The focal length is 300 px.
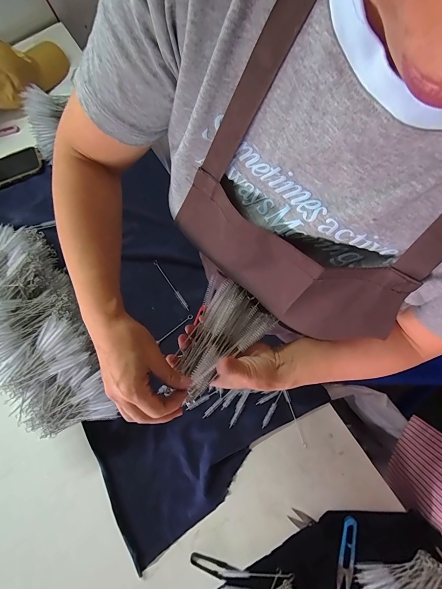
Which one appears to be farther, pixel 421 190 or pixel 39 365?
pixel 39 365

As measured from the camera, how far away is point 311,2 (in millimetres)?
152

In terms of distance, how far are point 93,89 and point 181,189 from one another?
0.341ft

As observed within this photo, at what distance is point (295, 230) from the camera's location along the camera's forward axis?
0.23 meters

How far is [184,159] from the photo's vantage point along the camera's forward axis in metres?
0.25

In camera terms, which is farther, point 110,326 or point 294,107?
point 110,326

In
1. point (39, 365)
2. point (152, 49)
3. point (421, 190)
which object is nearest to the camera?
point (421, 190)

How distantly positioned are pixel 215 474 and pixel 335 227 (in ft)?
1.80

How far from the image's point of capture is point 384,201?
0.18 meters

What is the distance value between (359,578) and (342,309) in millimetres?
570

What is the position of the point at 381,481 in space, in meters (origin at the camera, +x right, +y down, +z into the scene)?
(0.311, 0.361, 0.571)

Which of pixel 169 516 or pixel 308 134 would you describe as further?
pixel 169 516

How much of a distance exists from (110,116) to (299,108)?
16.5cm

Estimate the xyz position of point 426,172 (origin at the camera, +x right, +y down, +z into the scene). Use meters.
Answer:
(0.118, -0.070, 0.170)

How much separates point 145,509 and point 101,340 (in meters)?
0.47

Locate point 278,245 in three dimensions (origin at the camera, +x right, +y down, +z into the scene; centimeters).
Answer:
(4.5, -3.9, 23.2)

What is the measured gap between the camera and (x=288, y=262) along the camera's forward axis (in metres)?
0.24

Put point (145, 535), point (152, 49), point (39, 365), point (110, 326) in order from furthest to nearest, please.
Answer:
point (145, 535)
point (39, 365)
point (110, 326)
point (152, 49)

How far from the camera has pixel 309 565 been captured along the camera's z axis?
1.766ft

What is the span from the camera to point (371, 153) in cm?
17.4

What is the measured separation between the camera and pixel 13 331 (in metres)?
0.53

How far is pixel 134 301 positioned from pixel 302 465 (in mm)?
493

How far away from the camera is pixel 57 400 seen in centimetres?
52.0
